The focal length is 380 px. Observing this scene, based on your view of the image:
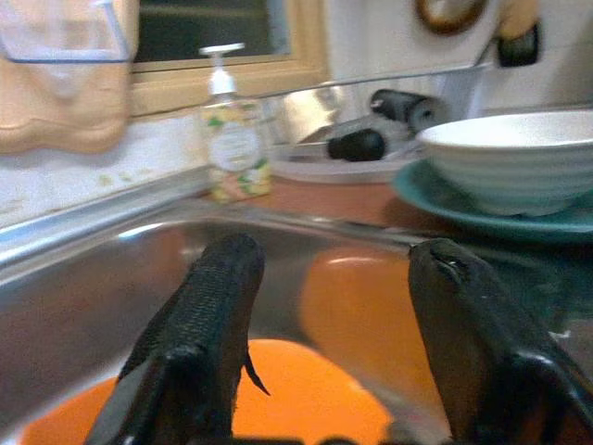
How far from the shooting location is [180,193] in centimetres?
50.1

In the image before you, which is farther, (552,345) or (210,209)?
(210,209)

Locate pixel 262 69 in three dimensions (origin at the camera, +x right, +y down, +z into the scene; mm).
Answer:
(-69, -290, 698)

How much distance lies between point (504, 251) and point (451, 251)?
7.81 inches

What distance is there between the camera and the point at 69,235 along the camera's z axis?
15.93 inches

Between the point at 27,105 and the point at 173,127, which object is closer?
the point at 27,105

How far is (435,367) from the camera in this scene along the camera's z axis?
84mm

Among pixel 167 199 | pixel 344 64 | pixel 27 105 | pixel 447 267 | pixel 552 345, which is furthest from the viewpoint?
pixel 344 64

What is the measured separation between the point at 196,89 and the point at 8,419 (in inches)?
17.77

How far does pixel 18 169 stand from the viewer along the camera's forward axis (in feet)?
1.31

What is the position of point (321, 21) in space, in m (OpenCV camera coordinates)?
(0.046, -0.416, 0.764)

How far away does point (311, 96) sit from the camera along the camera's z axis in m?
0.59

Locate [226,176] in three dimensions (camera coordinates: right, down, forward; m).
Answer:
(-0.091, -0.059, 0.466)

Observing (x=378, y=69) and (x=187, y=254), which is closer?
(x=187, y=254)

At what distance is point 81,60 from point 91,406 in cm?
33.2

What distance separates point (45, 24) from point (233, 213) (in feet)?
0.86

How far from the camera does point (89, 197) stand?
17.95 inches

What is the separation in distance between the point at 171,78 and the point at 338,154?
27.9 centimetres

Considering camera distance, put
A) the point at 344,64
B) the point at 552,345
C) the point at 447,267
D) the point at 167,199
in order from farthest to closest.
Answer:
the point at 344,64
the point at 167,199
the point at 447,267
the point at 552,345

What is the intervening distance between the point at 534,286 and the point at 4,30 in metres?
0.47

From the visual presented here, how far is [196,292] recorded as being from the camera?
6.9 cm

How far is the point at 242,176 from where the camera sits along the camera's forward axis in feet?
1.54

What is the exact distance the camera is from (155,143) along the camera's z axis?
0.52 meters
